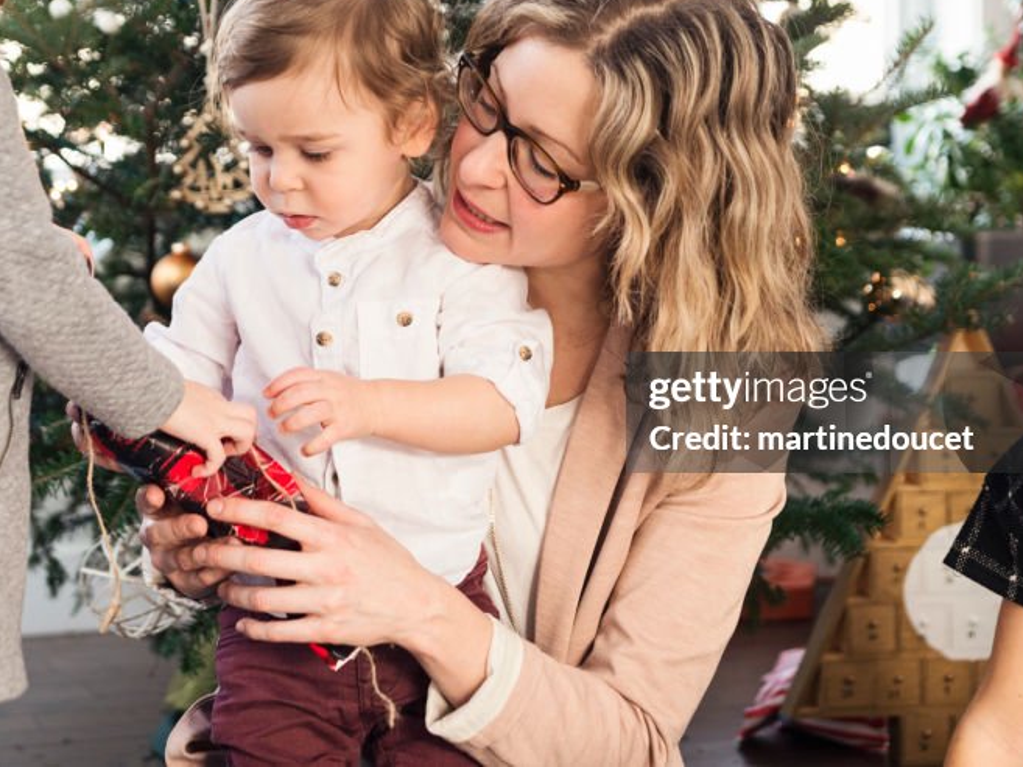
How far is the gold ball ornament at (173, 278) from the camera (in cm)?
214.1
